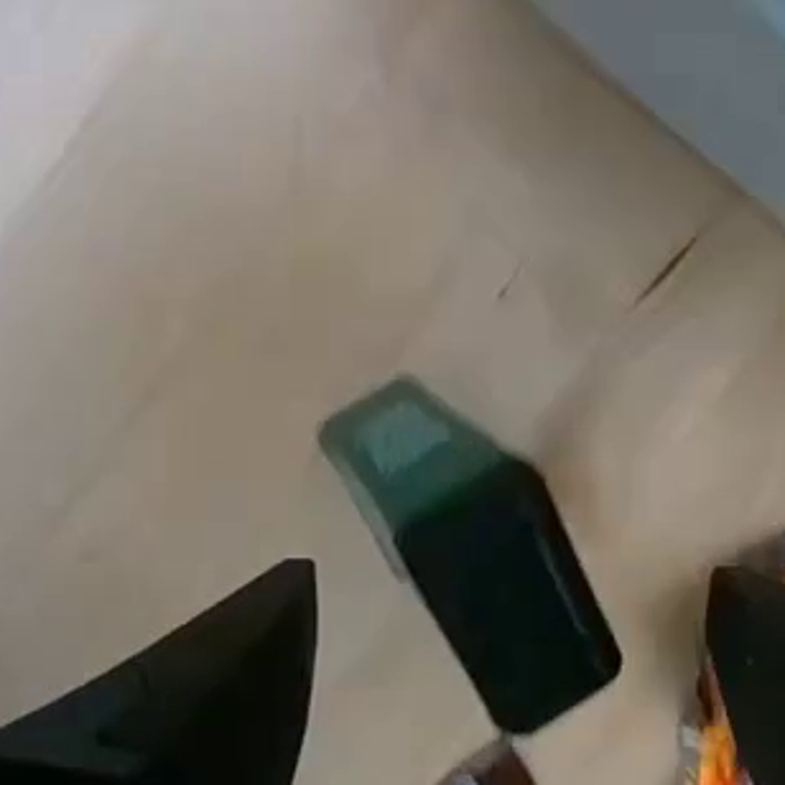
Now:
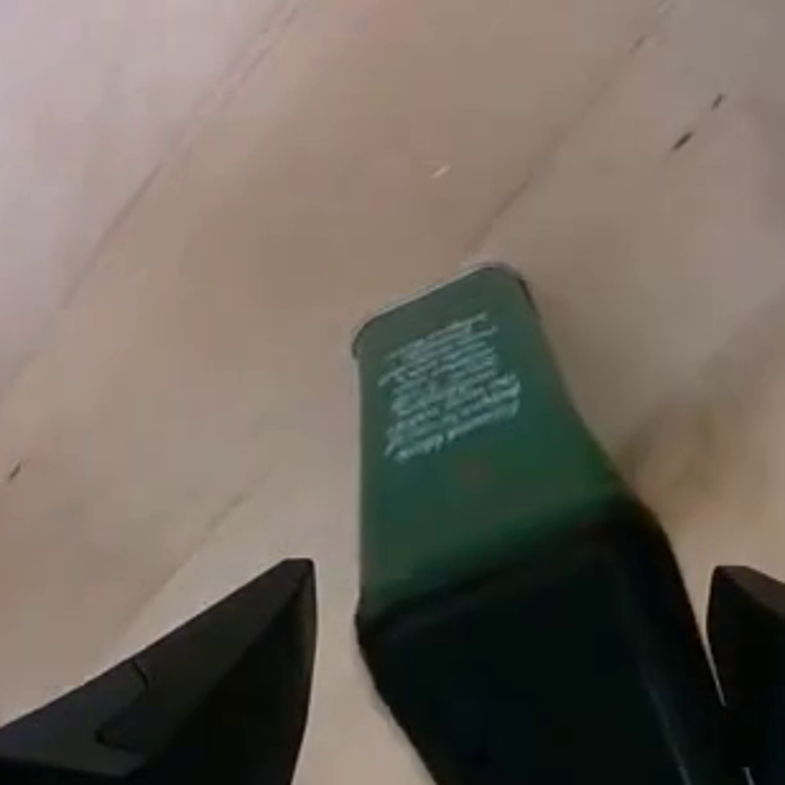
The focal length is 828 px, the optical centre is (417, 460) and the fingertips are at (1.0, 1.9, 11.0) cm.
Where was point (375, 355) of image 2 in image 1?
[344, 438]
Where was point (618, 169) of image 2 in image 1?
[470, 312]
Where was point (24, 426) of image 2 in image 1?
[86, 527]
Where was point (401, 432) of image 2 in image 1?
[383, 461]
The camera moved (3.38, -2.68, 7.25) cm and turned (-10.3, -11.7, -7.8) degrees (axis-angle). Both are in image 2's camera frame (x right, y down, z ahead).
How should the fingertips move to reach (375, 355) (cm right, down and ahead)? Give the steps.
Same point in image 1: (344, 438)
Lens distortion: small
With the camera's turn undone = (344, 438) rotated by (10.3, 11.7, 7.8) degrees = (528, 288)
Shift in x = 528 − 375 = 153 px
Pixels from centre = 528 − 417 = 111 px
Depth = (focal length × move right − pixels from centre × move ahead) / shift = (828 × 3.38 − 111 × 7.25) / 153 = (2798.64 − 804.75) / 153 = 1993.89 / 153 = 13.0 cm
Right of the camera = (x − centre x) × depth / focal length = (375 − 417) × 13.0 / 828 = -0.7 cm
Down from the camera = (y − centre y) × depth / focal length = (355 − 460) × 13.0 / 828 = -1.6 cm
From the fingertips = (right, down, depth) − fingertips = (-0.7, -1.6, 13.0) − (1.0, 1.9, 11.0) = (-1.7, -3.5, 2.0) cm
Would closing now pinch that exact spot? no
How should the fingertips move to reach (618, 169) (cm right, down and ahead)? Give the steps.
Same point in image 1: (470, 312)
Lens distortion: small
With the camera's turn undone = (470, 312) rotated by (10.3, 11.7, 7.8) degrees = (684, 164)
Shift in x = 684 − 618 = 66 px
Pixels from centre = 684 − 417 = 267 px
Depth = (focal length × move right − pixels from centre × move ahead) / shift = (828 × 3.38 − 267 × 7.25) / 66 = (2798.64 − 1935.75) / 66 = 862.89 / 66 = 13.1 cm
Right of the camera = (x − centre x) × depth / focal length = (618 − 417) × 13.1 / 828 = 3.2 cm
Down from the camera = (y − centre y) × depth / focal length = (169 − 460) × 13.1 / 828 = -4.6 cm
From the fingertips = (right, down, depth) − fingertips = (3.2, -4.6, 13.1) − (1.0, 1.9, 11.0) = (2.2, -6.5, 2.1) cm
Would closing now pinch that exact spot? no
